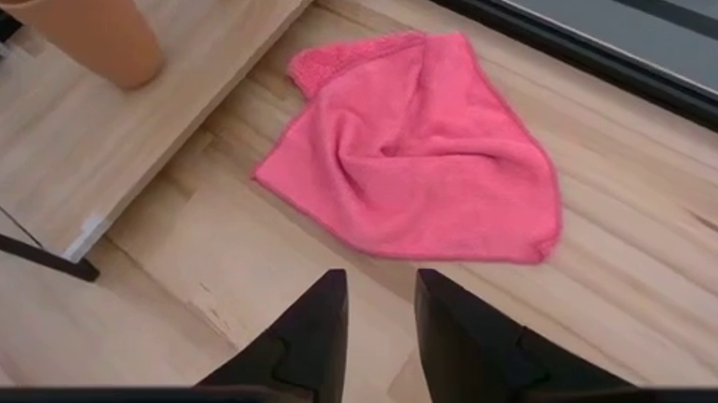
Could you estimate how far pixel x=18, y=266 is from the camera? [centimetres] 43.0
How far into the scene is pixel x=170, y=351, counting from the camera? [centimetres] 38.7
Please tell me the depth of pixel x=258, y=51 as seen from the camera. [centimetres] 44.8
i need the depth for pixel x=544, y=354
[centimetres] 6.7
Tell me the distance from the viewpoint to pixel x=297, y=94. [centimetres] 47.4
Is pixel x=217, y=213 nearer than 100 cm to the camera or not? Yes
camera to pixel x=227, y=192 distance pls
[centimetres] 44.0
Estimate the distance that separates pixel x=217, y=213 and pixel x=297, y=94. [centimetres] 14.4
